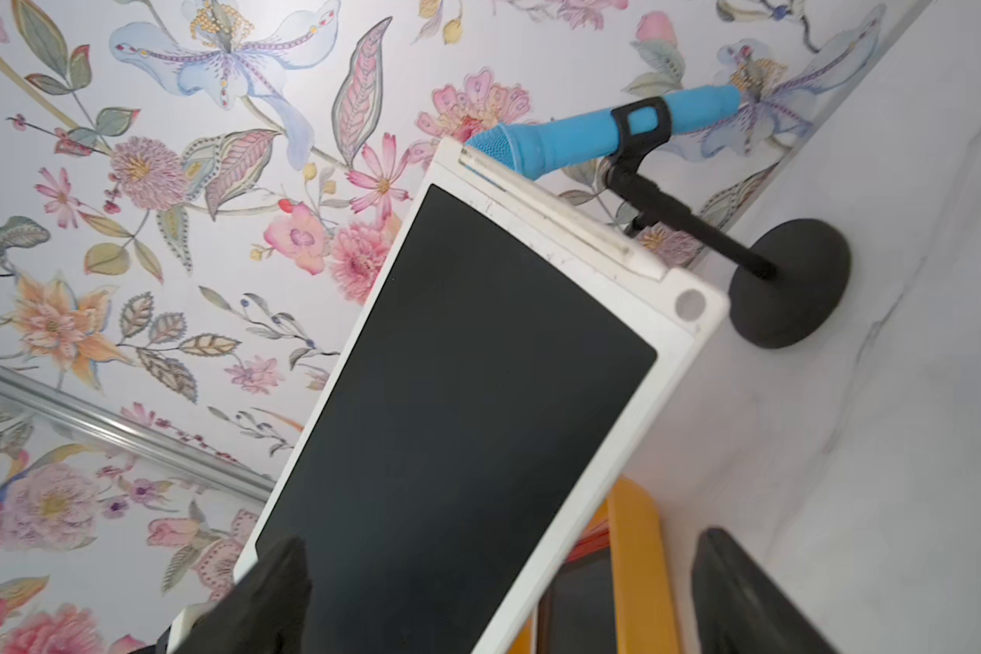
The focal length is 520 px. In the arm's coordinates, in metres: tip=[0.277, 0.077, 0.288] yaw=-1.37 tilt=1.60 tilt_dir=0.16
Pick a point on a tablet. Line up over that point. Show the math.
Tablet: pixel (465, 412)
Where the gripper would land: below the picture
Error right in the picture: about -0.029 m
Error up in the picture: about 0.080 m
Picture right, in the arm's axes = (cos(yaw), sin(yaw)) = (cos(-1.37), sin(-1.37)) = (0.199, -0.980)
Picture up, in the arm's axes = (-sin(yaw), cos(yaw)) = (0.980, 0.199)
Move = error right * picture right + error up * picture up = -0.029 * (0.199, -0.980) + 0.080 * (0.980, 0.199) = (0.073, 0.044) m
New position = tip + move = (0.277, 0.077) + (0.073, 0.044) = (0.350, 0.121) m
Distance to move = sqrt(0.073^2 + 0.044^2) = 0.085 m
Lined up already (within 0.02 m)? 0.085 >= 0.02, so no
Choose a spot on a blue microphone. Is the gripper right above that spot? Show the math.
Blue microphone: pixel (610, 127)
Where the gripper would land: below the picture
Error right in the picture: about 0.065 m
Error up in the picture: about 0.343 m
Picture right, in the arm's axes = (cos(yaw), sin(yaw)) = (cos(-1.37), sin(-1.37)) = (0.199, -0.980)
Picture up, in the arm's axes = (-sin(yaw), cos(yaw)) = (0.980, 0.199)
Move = error right * picture right + error up * picture up = 0.065 * (0.199, -0.980) + 0.343 * (0.980, 0.199) = (0.349, 0.005) m
New position = tip + move = (0.277, 0.077) + (0.349, 0.005) = (0.626, 0.082) m
Distance to move = sqrt(0.349^2 + 0.005^2) = 0.349 m
Lined up (within 0.02 m)? 0.349 >= 0.02, so no
